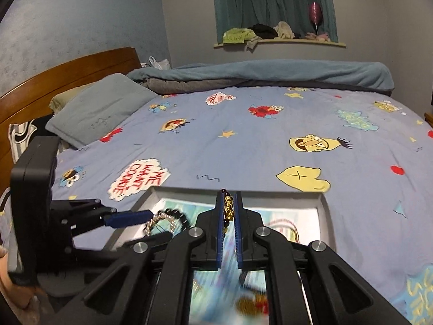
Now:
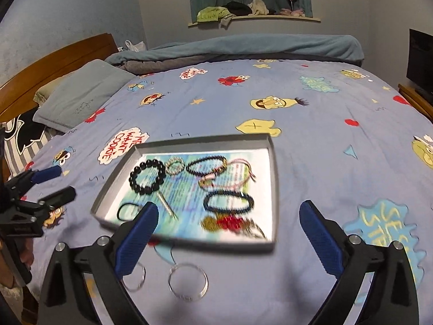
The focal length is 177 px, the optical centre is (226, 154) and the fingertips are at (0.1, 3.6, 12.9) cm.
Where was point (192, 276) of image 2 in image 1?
out of view
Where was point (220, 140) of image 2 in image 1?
[262, 196]
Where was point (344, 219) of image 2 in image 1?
[391, 292]
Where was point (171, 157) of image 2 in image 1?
[197, 209]
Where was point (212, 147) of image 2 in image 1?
[251, 203]
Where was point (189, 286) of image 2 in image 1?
out of view
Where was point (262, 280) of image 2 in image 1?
out of view
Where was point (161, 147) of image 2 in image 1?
[185, 195]
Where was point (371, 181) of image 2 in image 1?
[419, 244]
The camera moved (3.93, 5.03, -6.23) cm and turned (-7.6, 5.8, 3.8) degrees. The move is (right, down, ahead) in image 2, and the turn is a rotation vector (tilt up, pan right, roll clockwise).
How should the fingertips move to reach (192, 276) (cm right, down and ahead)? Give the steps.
Match in image 1: out of view, so can't triangulate
Depth by eye ≈ 16.7 cm
Right of the camera ≈ -4.0 cm
Down from the camera ≈ 14.2 cm
Offset = (right, down, depth) - fingertips = (-4.0, 14.2, 16.7) - (0.1, 3.6, 12.9) = (-4.1, 10.6, 3.8) cm
Is that point where the fingertips would close? no
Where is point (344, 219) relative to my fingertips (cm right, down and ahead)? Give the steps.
Match in image 1: (391, 292)
Lens distortion: too large to triangulate
Depth by eye ≈ 18.4 cm
Right of the camera ≈ 15.6 cm
Down from the camera ≈ 8.5 cm
Offset = (right, down, depth) - fingertips = (15.6, 8.5, 18.4) - (0.1, 3.6, 12.9) = (15.5, 4.9, 5.5) cm
Is that point where the fingertips would close? no
